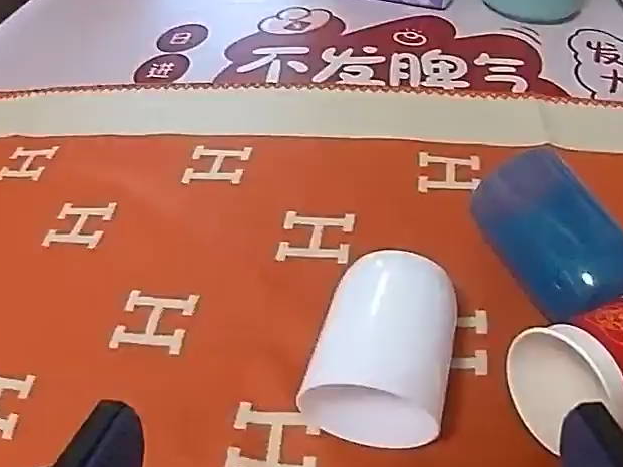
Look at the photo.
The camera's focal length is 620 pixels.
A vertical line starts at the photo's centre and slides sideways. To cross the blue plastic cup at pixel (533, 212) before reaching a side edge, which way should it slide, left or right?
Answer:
Right.
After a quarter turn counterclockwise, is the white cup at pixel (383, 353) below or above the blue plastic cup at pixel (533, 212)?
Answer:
Below.
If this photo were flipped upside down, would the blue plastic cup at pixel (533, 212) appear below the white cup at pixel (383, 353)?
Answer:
Yes.
